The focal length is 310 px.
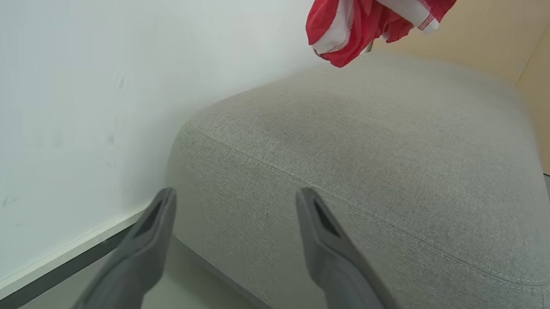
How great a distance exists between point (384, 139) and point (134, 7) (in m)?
0.43

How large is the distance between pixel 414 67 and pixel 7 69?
90.9cm

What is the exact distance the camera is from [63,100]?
40.8cm

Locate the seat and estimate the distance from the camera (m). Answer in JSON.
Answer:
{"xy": [395, 168], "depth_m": 0.404}

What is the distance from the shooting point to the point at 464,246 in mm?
331

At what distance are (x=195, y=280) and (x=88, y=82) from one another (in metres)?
0.41

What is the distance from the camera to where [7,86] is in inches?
13.39

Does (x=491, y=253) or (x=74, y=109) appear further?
(x=74, y=109)

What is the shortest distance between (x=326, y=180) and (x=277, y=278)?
0.16 metres

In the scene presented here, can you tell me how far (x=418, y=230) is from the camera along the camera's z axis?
343mm

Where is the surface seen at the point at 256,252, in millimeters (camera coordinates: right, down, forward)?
(-26, 141, 418)

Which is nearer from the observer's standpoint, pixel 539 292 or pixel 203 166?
pixel 539 292

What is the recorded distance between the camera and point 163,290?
20.80 inches

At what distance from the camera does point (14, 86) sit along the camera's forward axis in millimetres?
347

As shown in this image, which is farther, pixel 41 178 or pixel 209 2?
pixel 209 2

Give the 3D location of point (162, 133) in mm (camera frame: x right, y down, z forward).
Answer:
(-229, -44, 597)

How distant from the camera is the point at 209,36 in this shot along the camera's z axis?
623mm

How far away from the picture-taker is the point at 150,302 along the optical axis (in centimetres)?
50.2
